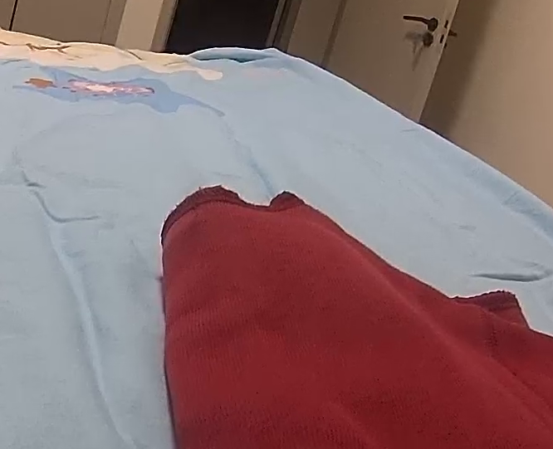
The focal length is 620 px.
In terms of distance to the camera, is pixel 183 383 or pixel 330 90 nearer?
pixel 183 383

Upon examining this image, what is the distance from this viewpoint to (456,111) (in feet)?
8.767

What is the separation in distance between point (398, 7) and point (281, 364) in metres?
2.565

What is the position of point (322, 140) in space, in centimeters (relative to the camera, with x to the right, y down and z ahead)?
(5.3, -9.8, 71.6)

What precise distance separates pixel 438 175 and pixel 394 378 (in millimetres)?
539

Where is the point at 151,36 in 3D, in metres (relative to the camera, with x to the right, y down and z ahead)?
(-0.549, -0.894, 2.769)

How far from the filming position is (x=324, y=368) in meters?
0.203

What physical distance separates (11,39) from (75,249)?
1205 millimetres

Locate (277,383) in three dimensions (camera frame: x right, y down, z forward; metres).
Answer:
(0.001, 0.049, 0.191)

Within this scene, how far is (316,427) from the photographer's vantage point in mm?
174

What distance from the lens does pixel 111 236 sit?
309 millimetres

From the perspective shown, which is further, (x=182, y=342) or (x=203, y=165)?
(x=203, y=165)

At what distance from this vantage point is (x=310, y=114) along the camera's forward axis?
897mm

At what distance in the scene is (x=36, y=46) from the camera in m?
1.196

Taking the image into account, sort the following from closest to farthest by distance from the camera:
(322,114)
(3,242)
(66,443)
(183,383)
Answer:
(66,443), (183,383), (3,242), (322,114)

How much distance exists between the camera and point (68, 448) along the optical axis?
167 mm

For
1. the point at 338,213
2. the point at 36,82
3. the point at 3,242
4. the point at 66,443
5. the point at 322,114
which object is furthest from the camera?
the point at 322,114

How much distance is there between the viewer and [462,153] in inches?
35.62

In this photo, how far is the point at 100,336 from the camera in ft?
0.745

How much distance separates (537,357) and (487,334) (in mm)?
28

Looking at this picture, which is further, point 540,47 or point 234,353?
point 540,47

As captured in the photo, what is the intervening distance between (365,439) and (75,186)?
255 mm

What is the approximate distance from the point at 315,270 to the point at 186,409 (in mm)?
81
